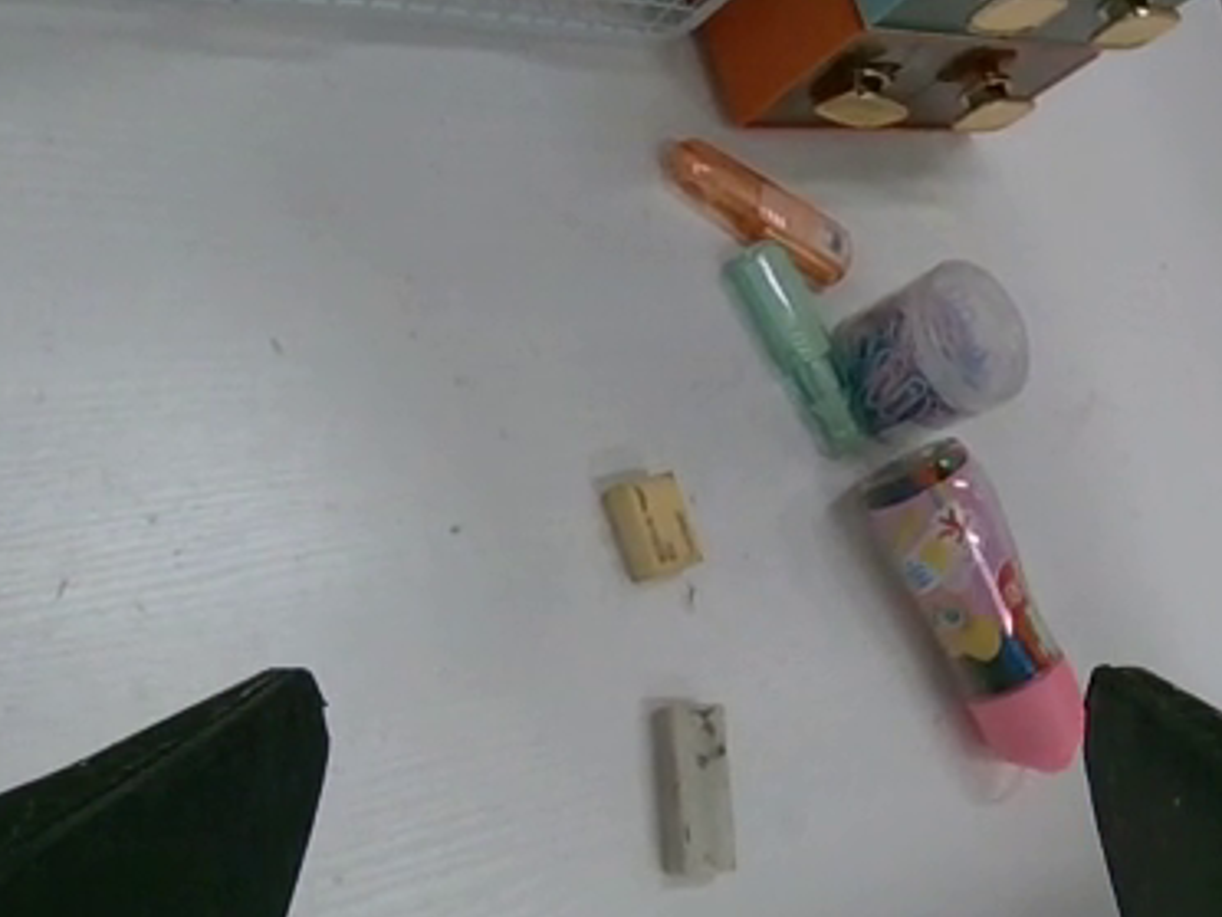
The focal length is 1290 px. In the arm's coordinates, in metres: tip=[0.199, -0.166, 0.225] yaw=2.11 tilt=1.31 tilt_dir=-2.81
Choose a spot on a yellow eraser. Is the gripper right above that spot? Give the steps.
Yellow eraser: pixel (652, 520)
Spot straight below the gripper: (174, 868)
Gap right in the picture: about 0.131 m
Gap up in the picture: about 0.119 m
Picture right, in the arm's axes = (cos(yaw), sin(yaw)) = (cos(2.11), sin(2.11)) = (-0.513, 0.858)
Picture up, in the arm's axes = (-sin(yaw), cos(yaw)) = (-0.858, -0.513)
Move = gap right * picture right + gap up * picture up = 0.131 * (-0.513, 0.858) + 0.119 * (-0.858, -0.513) = (-0.169, 0.051) m
Target = tip + move = (0.199, -0.166) + (-0.169, 0.051) = (0.030, -0.115) m
Distance to move = sqrt((-0.169)^2 + 0.051^2) = 0.177 m
Lined up (within 0.02 m)? 0.177 >= 0.02, so no
